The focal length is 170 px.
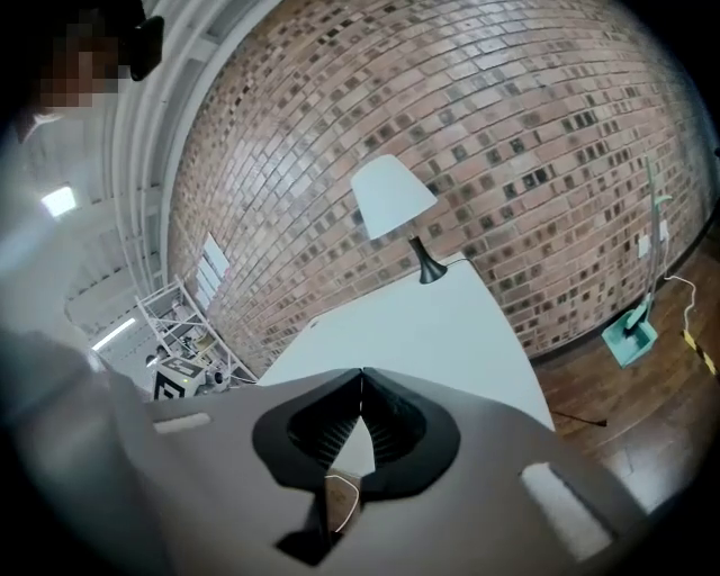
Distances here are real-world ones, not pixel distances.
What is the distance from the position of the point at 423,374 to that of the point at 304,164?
0.774 metres

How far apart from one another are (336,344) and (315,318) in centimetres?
43.7

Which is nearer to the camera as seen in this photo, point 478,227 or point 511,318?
point 478,227

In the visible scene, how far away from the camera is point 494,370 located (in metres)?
0.172

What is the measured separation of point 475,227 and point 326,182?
0.559m

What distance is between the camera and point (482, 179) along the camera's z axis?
0.420 m

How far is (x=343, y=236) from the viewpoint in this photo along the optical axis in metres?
0.665

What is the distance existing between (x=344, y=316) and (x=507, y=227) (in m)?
0.681

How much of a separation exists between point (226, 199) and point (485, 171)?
1.237 meters

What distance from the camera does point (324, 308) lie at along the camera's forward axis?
882mm

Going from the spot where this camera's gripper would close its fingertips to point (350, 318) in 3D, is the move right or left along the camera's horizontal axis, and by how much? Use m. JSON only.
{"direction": "left", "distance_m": 0.036}

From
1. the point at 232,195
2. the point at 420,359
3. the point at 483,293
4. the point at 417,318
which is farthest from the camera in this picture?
the point at 232,195

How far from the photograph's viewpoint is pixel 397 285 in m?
0.630

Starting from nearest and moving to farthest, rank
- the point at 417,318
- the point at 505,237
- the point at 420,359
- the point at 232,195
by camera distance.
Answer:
the point at 420,359 → the point at 417,318 → the point at 505,237 → the point at 232,195

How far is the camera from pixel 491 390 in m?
0.154

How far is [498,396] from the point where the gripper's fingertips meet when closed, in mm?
182

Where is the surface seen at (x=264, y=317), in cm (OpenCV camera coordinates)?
(-71.3, 23.1, 113.7)

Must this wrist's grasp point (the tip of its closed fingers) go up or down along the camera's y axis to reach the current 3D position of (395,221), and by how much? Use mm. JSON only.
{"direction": "up", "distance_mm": 205}

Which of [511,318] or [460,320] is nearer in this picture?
[460,320]

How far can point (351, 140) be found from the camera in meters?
0.483

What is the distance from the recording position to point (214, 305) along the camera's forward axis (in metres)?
1.422

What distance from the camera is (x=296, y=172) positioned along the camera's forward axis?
0.594 m

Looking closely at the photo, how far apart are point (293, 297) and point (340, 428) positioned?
92.7 cm

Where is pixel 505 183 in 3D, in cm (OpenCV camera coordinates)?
(45.8, -32.7, 39.6)

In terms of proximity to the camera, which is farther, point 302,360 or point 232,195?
point 232,195

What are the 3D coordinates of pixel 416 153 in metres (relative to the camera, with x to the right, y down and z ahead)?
(0.175, -0.426, 0.449)

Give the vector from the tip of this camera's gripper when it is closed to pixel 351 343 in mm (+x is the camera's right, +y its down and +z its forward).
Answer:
(-22, 106, 350)
